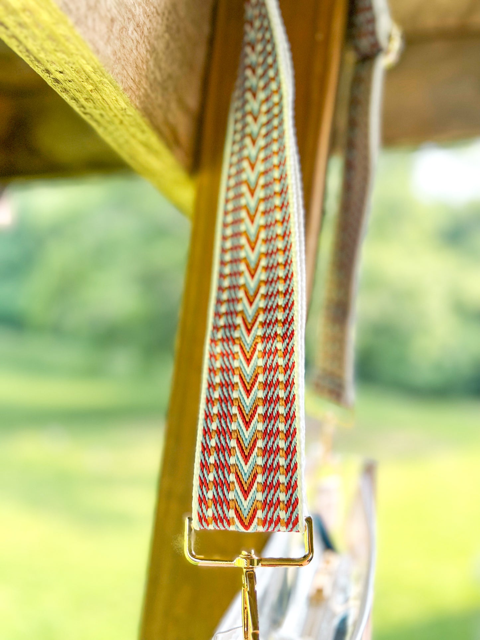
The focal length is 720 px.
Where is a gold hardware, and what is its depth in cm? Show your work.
Pixel: (393, 46)
Endpoints: (389, 68), (397, 25)
Span in pixels = √((397 − 389)² + (68 − 25)²) = 44 px
Physical span ≈ 2.7 cm
Depth = focal length × physical span ÷ span in pixels = 720 × 2.7 ÷ 44 = 44.2 cm
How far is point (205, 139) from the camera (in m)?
0.40
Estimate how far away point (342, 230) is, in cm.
48.5
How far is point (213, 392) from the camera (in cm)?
33.1
